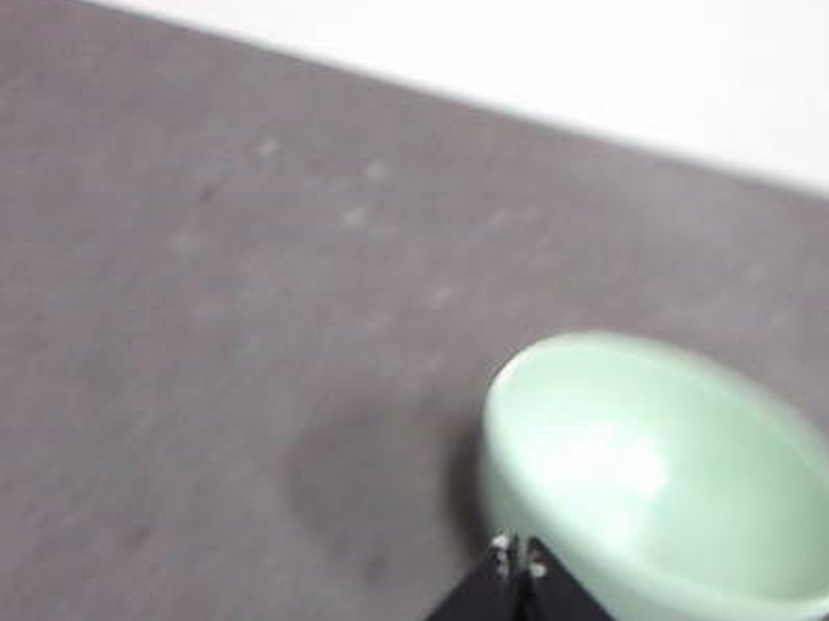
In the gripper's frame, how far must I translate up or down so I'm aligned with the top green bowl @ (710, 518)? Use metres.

For the arm to point straight at the top green bowl @ (710, 518), its up/down shift in the gripper's own frame is 0.111 m down.

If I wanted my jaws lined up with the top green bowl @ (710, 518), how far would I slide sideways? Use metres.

For the fingers to line up with the top green bowl @ (710, 518), the hand should shift 0.075 m right.

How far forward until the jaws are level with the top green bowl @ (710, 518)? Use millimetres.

Along the gripper's pointing direction, the top green bowl @ (710, 518) lies ahead of the fingertips by 217 mm.

